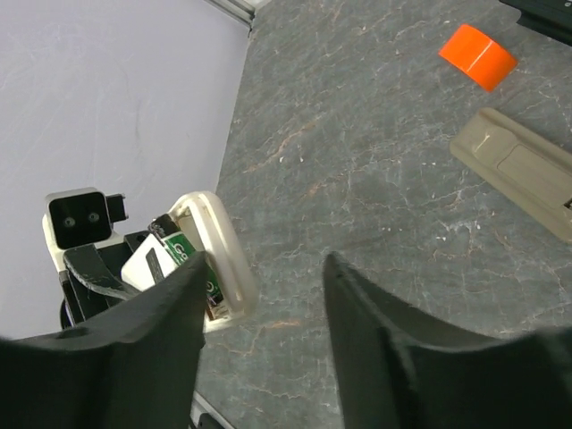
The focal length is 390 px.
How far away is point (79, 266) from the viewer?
0.827 ft

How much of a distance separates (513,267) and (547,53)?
0.178 meters

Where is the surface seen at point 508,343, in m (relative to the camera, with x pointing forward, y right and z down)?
(0.041, 0.023, 0.013)

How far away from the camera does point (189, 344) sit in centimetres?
10.6

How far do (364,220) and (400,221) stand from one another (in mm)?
46

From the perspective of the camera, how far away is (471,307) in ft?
1.056

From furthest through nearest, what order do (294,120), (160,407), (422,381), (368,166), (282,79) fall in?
1. (282,79)
2. (294,120)
3. (368,166)
4. (160,407)
5. (422,381)

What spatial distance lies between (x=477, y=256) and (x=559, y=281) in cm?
6.0

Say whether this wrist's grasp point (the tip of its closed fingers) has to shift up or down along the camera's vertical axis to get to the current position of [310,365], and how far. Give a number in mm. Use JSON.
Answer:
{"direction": "down", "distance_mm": 155}

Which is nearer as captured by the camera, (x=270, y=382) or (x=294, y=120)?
(x=270, y=382)

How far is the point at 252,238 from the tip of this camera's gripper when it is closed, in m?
0.441

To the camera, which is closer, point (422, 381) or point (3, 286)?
point (422, 381)

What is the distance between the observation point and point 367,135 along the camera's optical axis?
0.454 meters

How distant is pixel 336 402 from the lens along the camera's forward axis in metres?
0.402

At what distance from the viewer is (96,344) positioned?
0.060 metres

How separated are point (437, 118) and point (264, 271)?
29.7 centimetres

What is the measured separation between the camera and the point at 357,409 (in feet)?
0.300

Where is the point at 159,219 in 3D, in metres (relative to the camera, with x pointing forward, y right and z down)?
(0.157, -0.052, 0.002)

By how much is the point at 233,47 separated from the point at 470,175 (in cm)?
62.8

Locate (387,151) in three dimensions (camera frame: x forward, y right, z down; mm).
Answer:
(425, 110, -69)

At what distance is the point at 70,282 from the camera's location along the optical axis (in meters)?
0.262

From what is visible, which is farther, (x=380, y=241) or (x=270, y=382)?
(x=270, y=382)

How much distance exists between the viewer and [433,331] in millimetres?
76

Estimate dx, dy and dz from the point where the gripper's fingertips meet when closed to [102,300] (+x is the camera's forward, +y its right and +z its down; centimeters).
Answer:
(10.0, -11.3, 4.0)

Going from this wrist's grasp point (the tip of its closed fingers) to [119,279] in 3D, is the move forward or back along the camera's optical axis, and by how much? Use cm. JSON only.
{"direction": "forward", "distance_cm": 9.1}

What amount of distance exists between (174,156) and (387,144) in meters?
0.459

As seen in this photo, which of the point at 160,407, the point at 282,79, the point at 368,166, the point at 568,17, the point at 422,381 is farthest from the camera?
the point at 282,79
